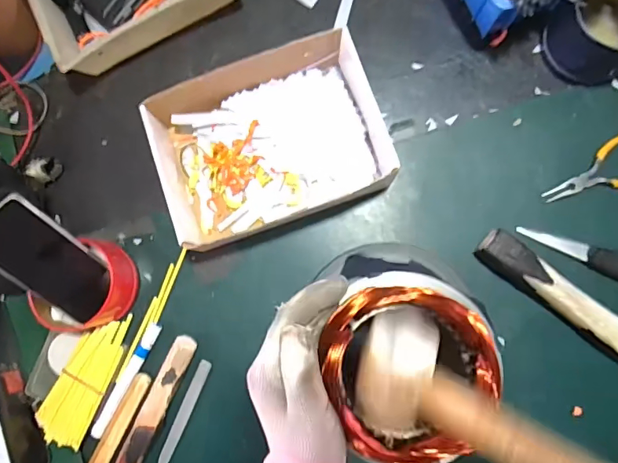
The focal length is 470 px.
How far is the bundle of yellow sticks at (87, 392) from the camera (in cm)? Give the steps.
Opposite edges: (127, 318), (62, 446)
Real size ≈ 16.8 cm
Size in pixels = sqrt((127 - 62)^2 + (446 - 318)^2) = 144 px
Depth = focal length * real size / size in pixels = 470 * 16.8 / 144 = 54.8 cm
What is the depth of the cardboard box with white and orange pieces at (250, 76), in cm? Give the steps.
Opposite edges: (157, 176), (376, 100)
Real size ≈ 26.5 cm
Size in pixels = sqrt((376 - 157)^2 + (176 - 100)^2) = 232 px
Depth = focal length * real size / size in pixels = 470 * 26.5 / 232 = 53.7 cm
